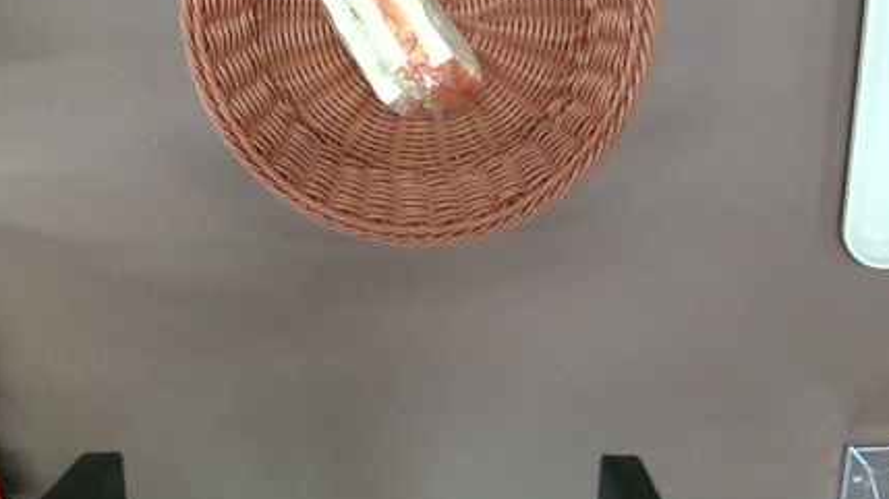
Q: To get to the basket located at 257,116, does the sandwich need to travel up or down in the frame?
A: Down.
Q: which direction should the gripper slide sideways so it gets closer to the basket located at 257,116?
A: Left.
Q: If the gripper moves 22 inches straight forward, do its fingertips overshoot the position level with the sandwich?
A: Yes.
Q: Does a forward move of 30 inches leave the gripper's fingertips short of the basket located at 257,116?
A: No.
